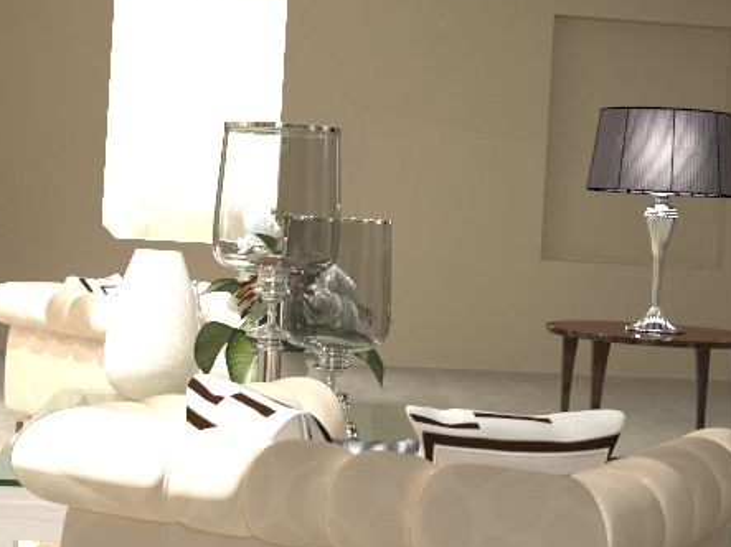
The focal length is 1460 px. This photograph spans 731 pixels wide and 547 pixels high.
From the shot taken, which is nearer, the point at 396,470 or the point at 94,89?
the point at 396,470

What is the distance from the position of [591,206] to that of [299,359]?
15.5 ft

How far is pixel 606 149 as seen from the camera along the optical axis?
442 centimetres

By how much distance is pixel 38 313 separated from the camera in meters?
4.32

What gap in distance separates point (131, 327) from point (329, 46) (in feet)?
13.9

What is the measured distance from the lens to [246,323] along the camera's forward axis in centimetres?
379

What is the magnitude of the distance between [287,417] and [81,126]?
6021 mm

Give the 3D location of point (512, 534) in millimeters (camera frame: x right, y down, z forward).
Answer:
(160, 284, 1600)

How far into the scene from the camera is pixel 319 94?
7739 millimetres

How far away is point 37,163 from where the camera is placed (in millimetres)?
7628

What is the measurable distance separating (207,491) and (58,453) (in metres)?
0.24

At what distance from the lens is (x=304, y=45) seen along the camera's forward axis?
7715mm

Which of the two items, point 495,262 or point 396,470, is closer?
point 396,470

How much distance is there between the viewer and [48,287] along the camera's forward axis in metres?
4.37

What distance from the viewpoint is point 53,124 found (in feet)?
25.0

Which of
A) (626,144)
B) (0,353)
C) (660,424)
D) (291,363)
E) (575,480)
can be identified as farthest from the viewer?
(0,353)

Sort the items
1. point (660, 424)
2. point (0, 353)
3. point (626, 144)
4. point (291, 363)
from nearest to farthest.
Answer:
point (291, 363) < point (626, 144) < point (660, 424) < point (0, 353)

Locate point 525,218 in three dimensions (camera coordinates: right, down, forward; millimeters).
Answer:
(866, -300, 7869)

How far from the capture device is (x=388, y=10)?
7748mm

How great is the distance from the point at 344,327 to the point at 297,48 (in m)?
4.89

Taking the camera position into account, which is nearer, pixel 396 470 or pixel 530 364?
pixel 396 470

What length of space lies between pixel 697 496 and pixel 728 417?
15.7 feet

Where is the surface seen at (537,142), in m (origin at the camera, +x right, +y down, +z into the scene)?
(0.93, -0.71, 7.85)
